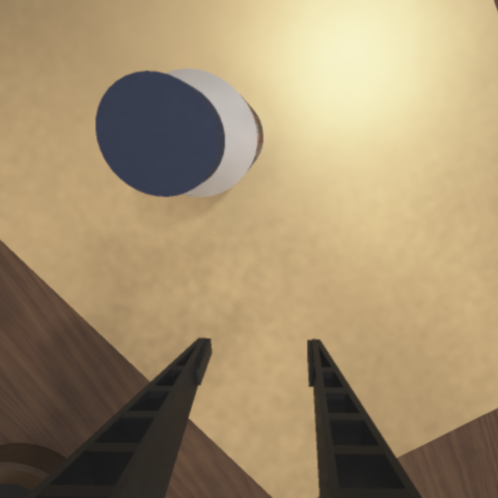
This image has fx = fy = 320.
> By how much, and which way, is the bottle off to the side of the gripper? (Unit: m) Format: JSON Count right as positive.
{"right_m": -0.018}
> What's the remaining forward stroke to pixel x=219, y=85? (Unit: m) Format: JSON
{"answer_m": 0.036}
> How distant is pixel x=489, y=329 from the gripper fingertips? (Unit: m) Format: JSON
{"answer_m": 0.235}
